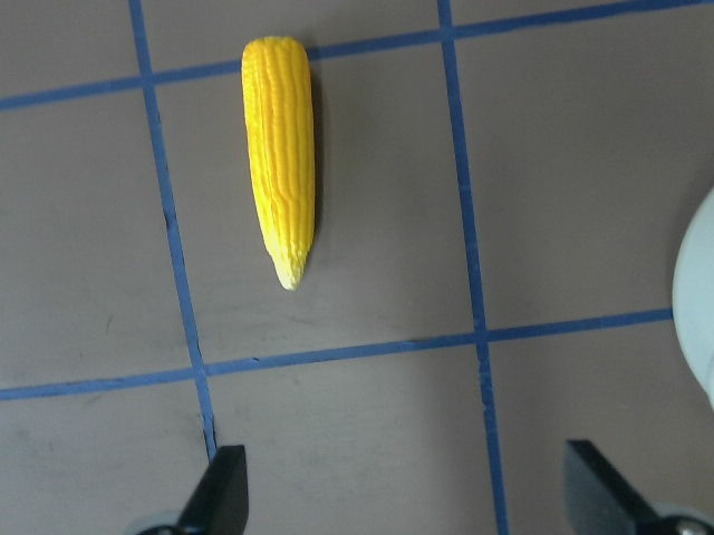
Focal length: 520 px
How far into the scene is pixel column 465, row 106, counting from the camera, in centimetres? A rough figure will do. It's 41 centimetres away.
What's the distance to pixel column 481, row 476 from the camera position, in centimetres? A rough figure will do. Roughly 46 centimetres.
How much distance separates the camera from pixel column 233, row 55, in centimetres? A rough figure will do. The camera is 42 centimetres from pixel column 233, row 55.
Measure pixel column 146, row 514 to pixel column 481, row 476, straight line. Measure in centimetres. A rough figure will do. Somewhere around 31 centimetres.
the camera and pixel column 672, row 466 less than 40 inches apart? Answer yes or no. yes
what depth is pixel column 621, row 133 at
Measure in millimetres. Its depth is about 409 millimetres.
